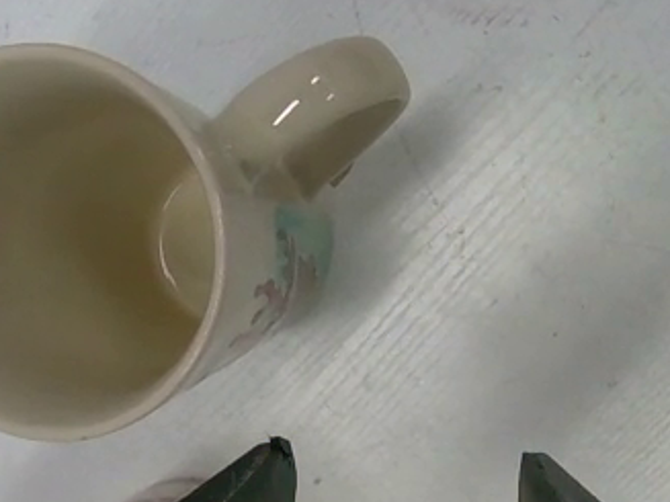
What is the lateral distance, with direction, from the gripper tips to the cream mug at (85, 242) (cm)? left 11.1cm
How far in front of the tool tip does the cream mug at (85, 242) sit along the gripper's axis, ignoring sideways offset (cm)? 11.9cm
